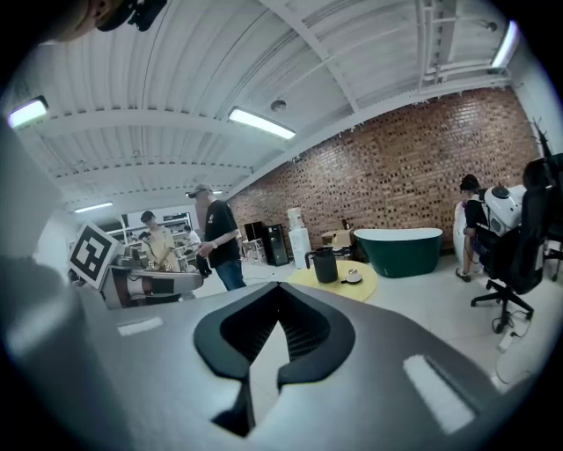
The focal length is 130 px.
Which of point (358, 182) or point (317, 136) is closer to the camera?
point (358, 182)

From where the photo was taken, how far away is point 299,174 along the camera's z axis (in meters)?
2.819

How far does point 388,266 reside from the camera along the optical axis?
144.5 centimetres

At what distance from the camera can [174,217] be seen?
4.437 metres

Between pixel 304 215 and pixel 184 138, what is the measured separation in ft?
9.226

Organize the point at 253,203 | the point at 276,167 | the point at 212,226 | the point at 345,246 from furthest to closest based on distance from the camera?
the point at 253,203, the point at 276,167, the point at 345,246, the point at 212,226

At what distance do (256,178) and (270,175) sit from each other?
59.8 cm

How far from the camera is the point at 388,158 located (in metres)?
1.628

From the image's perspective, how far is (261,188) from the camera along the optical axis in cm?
374.2

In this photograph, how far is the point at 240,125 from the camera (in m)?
1.986

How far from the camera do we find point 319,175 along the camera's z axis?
2505mm

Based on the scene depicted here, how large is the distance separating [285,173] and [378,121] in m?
2.185

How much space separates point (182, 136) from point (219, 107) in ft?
2.822

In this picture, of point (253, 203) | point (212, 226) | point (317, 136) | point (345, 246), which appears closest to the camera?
point (212, 226)

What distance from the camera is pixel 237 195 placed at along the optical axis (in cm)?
472.3

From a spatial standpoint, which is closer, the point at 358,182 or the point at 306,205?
the point at 358,182

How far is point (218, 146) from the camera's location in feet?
7.858

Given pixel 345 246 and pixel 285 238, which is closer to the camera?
pixel 345 246

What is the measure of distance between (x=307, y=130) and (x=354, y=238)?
235.0cm

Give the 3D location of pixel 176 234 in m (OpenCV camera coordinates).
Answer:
(-3.287, 0.353, 3.519)

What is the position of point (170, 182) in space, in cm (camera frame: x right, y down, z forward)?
(-325.6, -119.0, 313.3)

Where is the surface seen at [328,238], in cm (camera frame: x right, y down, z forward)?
(81.6, 25.7, 222.7)

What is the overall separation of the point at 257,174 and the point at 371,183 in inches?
117.07
